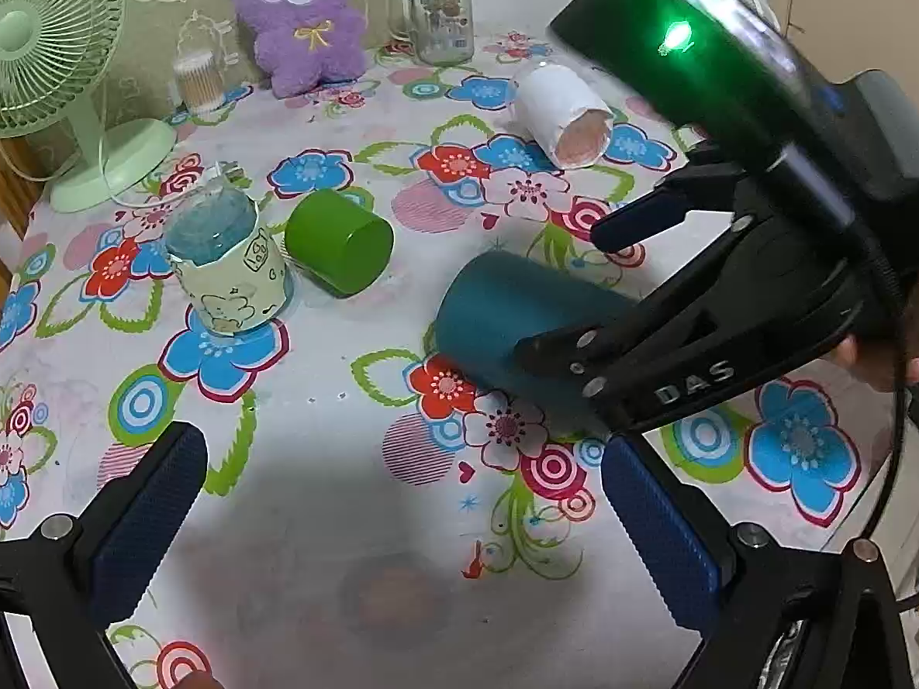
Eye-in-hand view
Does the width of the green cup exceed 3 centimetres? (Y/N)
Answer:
Y.
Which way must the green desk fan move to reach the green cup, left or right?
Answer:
right
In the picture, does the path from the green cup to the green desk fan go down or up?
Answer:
up
